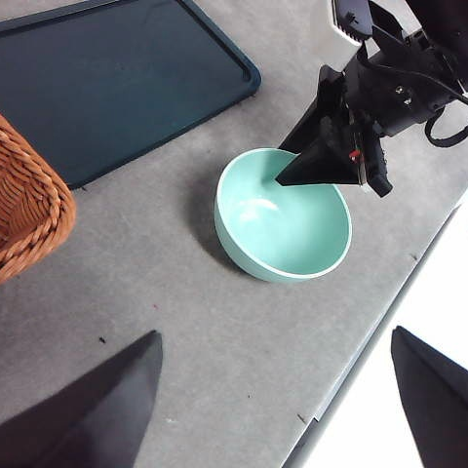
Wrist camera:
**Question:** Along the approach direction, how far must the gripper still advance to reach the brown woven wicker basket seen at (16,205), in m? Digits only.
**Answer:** 0.171

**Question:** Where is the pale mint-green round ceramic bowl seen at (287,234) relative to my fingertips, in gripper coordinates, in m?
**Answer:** right: 0.007 / down: 0.070 / forward: 0.273

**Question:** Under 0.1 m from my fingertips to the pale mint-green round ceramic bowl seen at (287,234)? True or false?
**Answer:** false

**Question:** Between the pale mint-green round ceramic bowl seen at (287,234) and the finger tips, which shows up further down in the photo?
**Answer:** the finger tips

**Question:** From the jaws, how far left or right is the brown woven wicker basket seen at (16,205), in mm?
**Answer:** left: 170

